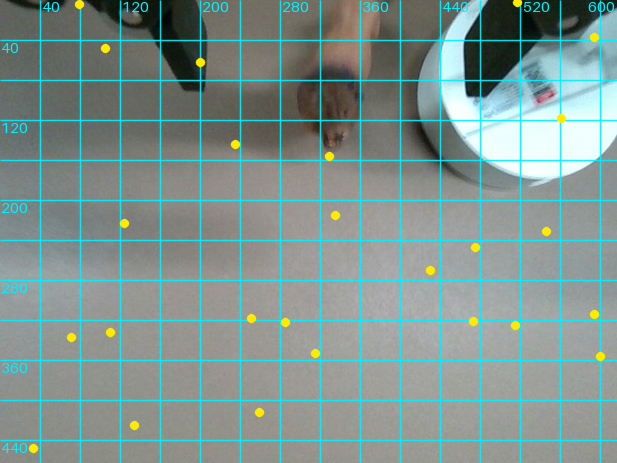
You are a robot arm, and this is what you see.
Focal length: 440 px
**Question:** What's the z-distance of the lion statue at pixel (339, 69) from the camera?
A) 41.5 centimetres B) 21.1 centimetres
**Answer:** B

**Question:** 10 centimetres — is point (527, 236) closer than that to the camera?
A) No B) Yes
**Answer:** A

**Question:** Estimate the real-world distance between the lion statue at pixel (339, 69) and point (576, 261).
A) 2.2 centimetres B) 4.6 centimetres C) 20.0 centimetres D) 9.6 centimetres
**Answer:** C

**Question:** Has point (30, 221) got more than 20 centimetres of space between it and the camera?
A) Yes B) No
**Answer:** A

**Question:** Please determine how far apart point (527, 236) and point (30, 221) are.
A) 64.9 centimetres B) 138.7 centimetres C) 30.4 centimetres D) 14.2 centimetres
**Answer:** C

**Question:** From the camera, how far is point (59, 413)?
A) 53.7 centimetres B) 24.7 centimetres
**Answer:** B

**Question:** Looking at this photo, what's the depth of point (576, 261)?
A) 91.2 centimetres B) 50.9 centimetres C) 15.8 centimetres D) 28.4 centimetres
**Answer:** D

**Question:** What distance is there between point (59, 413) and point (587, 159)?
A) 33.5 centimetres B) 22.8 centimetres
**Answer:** A

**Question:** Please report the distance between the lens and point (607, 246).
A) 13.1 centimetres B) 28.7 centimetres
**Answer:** B

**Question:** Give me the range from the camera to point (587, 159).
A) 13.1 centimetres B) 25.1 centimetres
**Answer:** B

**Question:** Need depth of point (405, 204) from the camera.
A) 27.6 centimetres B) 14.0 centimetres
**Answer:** A

